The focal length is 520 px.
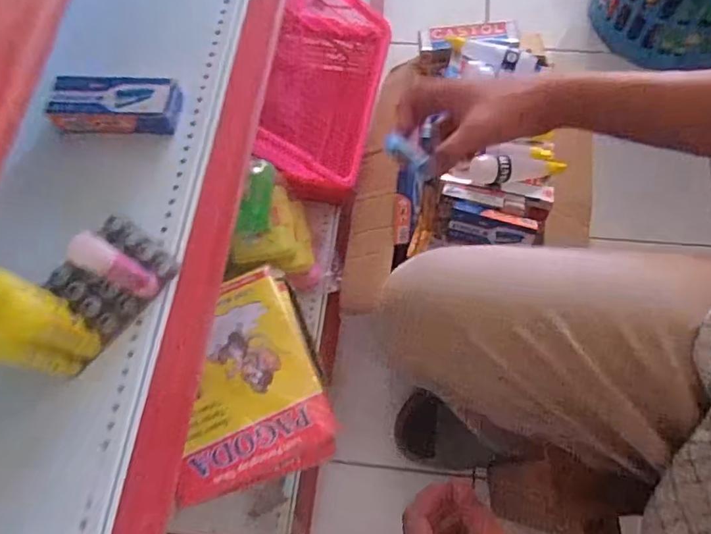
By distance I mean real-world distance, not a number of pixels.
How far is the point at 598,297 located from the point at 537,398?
2.98 inches

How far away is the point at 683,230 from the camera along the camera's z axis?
2.916ft

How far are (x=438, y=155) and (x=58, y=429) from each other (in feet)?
1.216

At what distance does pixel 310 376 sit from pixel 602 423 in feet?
1.119

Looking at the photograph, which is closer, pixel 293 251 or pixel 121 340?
pixel 121 340

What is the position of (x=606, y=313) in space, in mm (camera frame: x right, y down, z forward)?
(157, 29, 322)

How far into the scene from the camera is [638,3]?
924mm

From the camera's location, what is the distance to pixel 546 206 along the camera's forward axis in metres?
0.663

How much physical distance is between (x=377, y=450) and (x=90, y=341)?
53.2 centimetres

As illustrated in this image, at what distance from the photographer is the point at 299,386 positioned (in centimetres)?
58.8

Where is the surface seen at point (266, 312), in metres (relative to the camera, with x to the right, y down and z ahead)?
(-0.106, 0.055, 0.626)

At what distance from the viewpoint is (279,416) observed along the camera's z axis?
22.50 inches

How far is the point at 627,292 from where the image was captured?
0.329 m

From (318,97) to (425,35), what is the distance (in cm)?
22.2

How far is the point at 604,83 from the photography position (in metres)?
0.385

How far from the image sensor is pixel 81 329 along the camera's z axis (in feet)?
1.193

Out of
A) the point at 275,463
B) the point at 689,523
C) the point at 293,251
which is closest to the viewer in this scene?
the point at 689,523

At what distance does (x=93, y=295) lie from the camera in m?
0.393

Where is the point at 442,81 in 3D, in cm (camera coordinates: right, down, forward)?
(7.5, -15.8, 44.9)

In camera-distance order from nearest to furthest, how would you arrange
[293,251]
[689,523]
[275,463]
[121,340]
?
[689,523] < [121,340] < [275,463] < [293,251]

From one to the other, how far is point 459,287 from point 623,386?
0.121 m

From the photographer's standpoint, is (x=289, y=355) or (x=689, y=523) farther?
(x=289, y=355)

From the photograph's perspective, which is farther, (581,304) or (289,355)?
(289,355)
